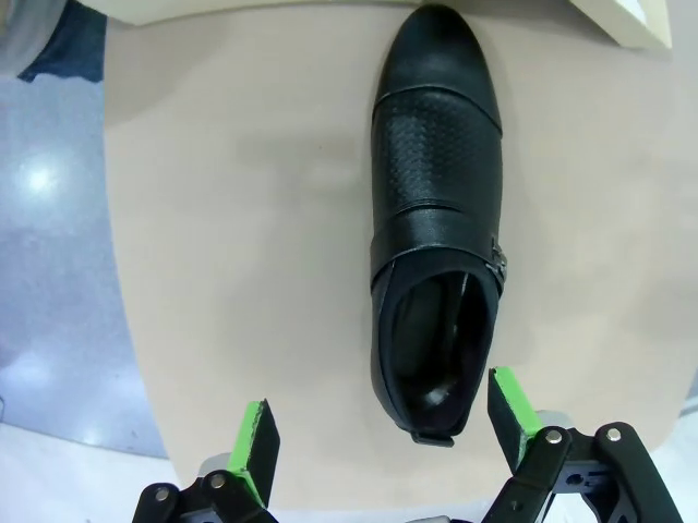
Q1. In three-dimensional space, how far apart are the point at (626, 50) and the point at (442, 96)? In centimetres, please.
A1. 20.1

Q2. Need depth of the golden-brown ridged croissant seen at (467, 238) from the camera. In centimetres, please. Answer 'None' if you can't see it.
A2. None

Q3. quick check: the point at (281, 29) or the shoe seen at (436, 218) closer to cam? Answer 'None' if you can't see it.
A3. shoe seen at (436, 218)

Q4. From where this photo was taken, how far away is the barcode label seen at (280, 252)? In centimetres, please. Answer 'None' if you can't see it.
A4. None

